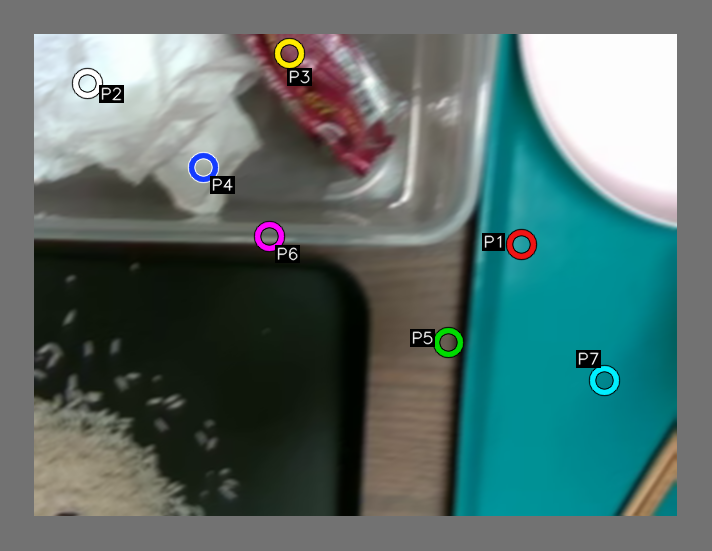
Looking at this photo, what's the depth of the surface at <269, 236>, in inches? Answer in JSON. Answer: {"value_in": 10.1}
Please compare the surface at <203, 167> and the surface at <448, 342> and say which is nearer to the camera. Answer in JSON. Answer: {"value": "surface at <203, 167>"}
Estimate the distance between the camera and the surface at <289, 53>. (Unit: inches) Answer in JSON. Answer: {"value_in": 10.6}
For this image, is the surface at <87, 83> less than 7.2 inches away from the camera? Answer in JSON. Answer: {"value": false}
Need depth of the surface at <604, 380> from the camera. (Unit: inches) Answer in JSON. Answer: {"value_in": 12.7}
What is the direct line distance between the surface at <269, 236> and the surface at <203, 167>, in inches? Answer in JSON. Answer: {"value_in": 1.4}
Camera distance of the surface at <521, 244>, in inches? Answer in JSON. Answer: {"value_in": 12.4}
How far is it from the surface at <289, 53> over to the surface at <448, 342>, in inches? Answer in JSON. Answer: {"value_in": 5.8}
